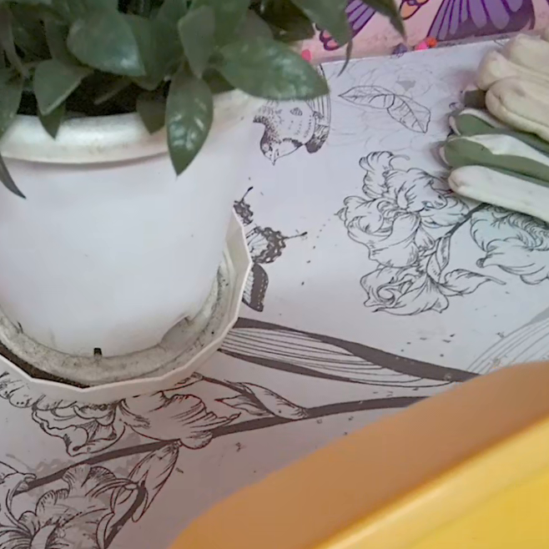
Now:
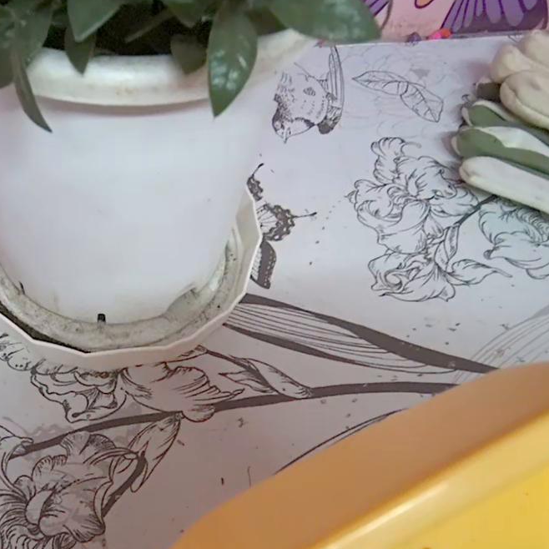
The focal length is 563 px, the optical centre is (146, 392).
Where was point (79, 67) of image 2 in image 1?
[52, 131]
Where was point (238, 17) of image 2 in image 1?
[193, 81]
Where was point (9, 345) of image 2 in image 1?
[10, 384]
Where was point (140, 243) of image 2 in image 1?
[128, 281]
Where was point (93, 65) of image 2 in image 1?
[64, 128]
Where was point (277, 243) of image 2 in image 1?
[268, 265]
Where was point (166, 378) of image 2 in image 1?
[163, 407]
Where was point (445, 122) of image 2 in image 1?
[433, 132]
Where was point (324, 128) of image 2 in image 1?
[312, 146]
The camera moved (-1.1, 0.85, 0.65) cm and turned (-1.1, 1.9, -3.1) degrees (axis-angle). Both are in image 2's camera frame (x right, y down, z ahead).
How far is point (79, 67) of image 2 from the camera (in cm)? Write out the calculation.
Match in image 1: (52, 131)
Lens distortion: small, but non-square pixels can throw off triangulation
Depth by eye ≈ 16.0 cm
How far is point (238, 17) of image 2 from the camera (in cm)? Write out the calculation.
Match in image 1: (193, 81)
Lens distortion: small, but non-square pixels can throw off triangulation
Depth by eye ≈ 13.5 cm
